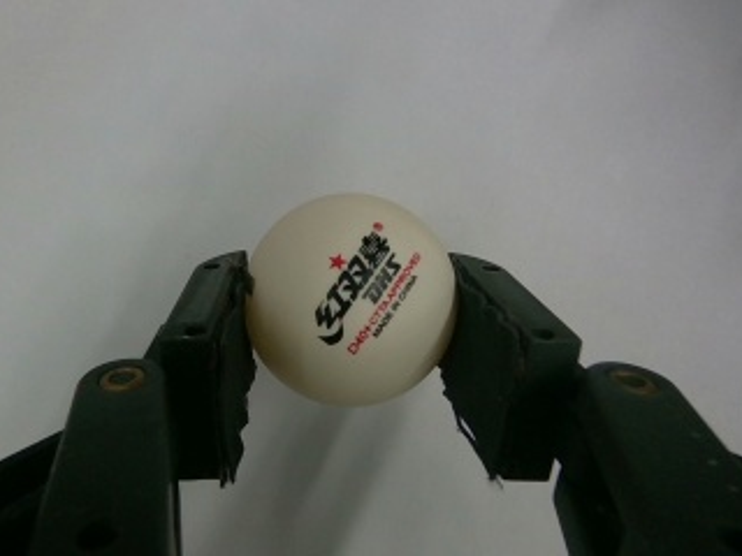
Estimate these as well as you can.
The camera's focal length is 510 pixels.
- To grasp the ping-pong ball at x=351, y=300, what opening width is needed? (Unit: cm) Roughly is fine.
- Roughly 3 cm
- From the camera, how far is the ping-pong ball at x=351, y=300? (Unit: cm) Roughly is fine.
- Roughly 7 cm
